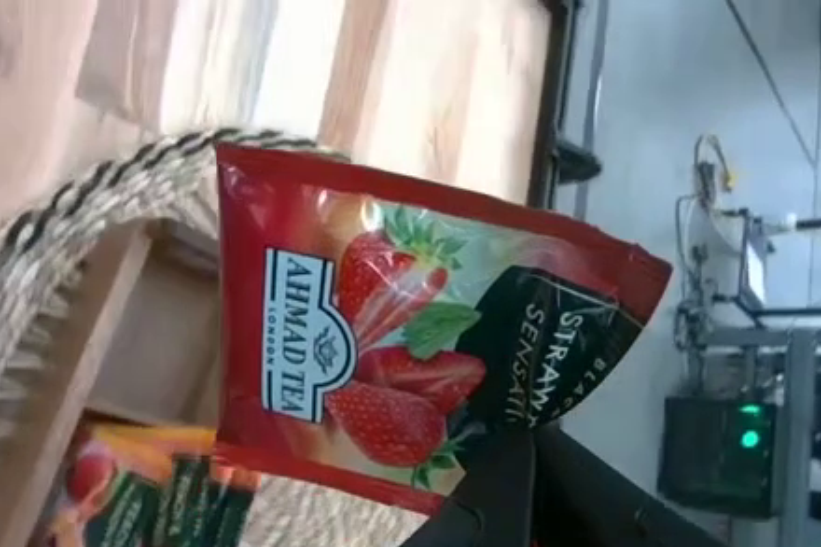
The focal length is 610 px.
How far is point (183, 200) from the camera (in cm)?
32.1
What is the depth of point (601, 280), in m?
0.093
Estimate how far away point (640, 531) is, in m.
0.067
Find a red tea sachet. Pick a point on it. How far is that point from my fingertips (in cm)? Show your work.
Where the fingertips would meet: pixel (531, 443), depth: about 10.9 cm
Red tea sachet: pixel (435, 308), depth: about 9.8 cm
Ahead = object depth - fingertip depth = 9.8 - 10.9 = -1.1 cm
Right of the fingertips: about -1.6 cm
Down from the fingertips: about -2.4 cm
Total distance = sqrt(ahead^2 + right^2 + down^2) = sqrt((-1.1)^2 + (-1.6)^2 + (-2.4)^2) = 3.1 cm
